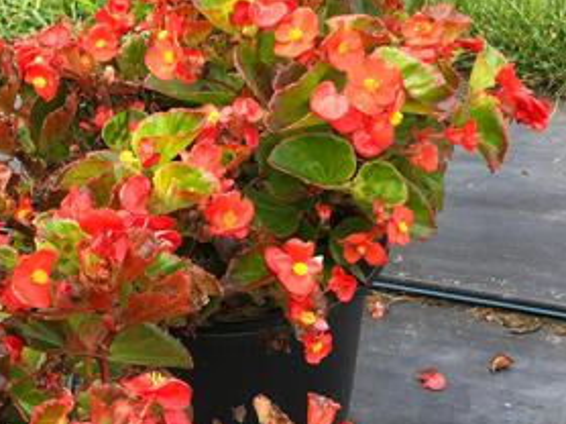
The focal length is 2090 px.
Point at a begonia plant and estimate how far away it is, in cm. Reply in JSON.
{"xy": [265, 21], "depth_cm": 172.5}
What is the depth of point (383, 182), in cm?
175.3
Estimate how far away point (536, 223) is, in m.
2.559
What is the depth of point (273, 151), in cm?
175.6
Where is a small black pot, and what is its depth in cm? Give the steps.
Position in the image: (269, 367)
Edge pixels: (194, 388), (359, 341)
Size in the image = √((359 - 194)² + (388 - 341)²) = 172 px
Physical size ≈ 16.1 cm
Depth = focal length × physical size / size in the image = 2090 × 16.1 / 172 = 195.6 cm
